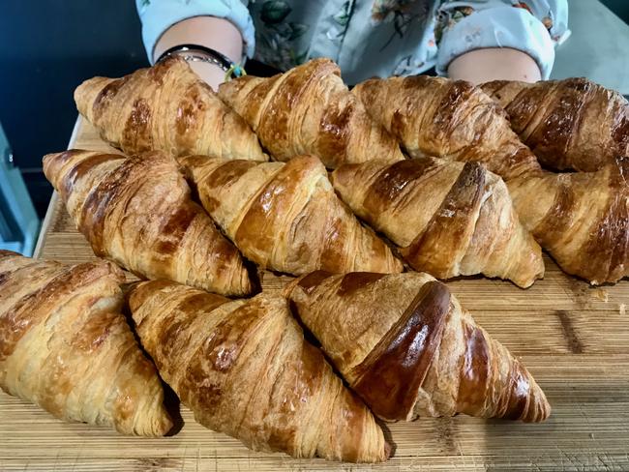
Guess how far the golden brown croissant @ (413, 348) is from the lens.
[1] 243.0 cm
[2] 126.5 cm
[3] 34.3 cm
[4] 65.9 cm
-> [3] 34.3 cm
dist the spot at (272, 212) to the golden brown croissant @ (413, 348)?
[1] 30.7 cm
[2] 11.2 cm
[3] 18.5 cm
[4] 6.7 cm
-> [2] 11.2 cm
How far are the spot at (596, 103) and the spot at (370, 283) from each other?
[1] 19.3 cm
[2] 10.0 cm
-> [1] 19.3 cm
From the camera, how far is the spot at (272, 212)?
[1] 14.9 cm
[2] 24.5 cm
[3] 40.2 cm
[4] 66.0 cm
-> [3] 40.2 cm
